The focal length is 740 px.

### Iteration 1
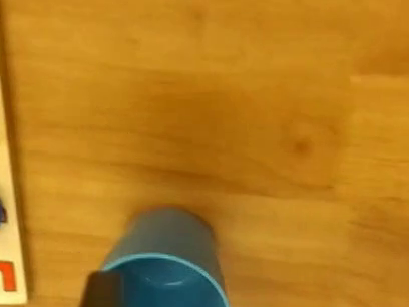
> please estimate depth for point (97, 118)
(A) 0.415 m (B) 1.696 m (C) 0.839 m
(A)
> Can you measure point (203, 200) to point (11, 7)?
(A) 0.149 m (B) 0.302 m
(A)

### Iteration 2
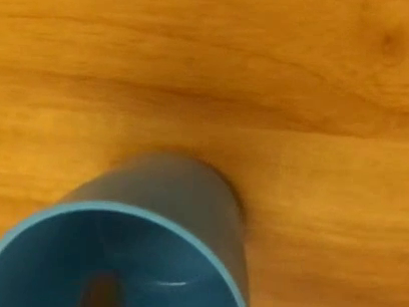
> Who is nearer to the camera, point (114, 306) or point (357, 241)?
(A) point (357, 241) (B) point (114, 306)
(B)
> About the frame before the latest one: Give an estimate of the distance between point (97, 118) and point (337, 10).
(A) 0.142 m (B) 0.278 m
(A)

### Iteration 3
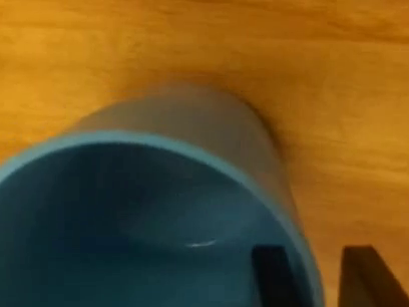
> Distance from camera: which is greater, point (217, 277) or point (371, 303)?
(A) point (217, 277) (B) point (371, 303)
(A)
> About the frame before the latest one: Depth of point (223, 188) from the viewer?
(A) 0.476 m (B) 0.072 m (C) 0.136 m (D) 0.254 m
(D)
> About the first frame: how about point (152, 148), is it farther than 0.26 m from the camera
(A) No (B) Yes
(B)
